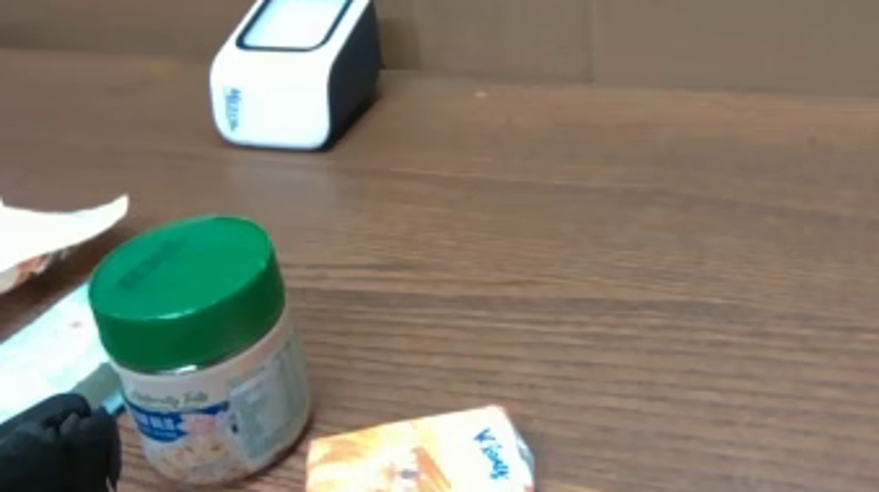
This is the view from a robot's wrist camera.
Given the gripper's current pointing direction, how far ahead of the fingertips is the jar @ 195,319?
Estimated 162 mm.
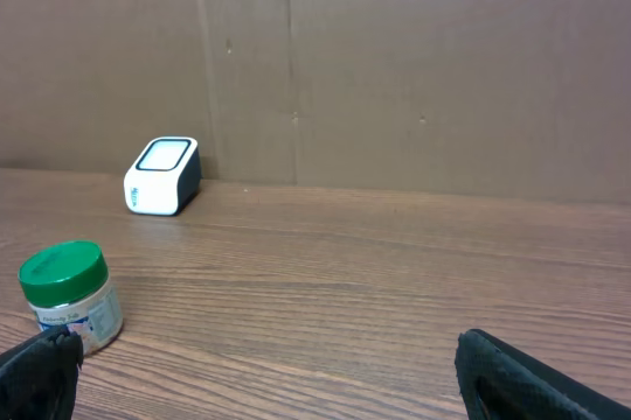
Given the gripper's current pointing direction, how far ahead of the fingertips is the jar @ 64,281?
Estimated 174 mm.
